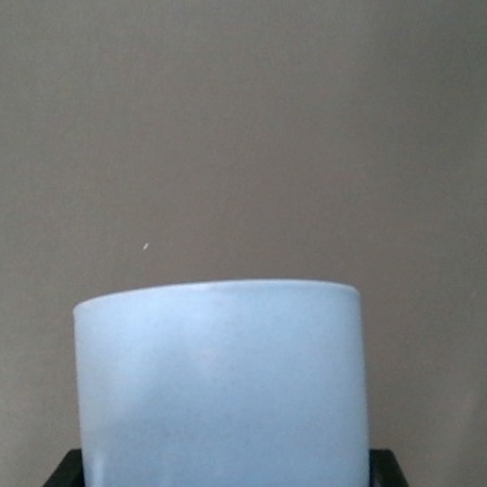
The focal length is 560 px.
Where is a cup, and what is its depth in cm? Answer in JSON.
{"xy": [226, 455], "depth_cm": 11.5}
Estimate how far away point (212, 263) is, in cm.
50.2
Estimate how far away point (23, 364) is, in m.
0.502
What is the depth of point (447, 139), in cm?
50.4
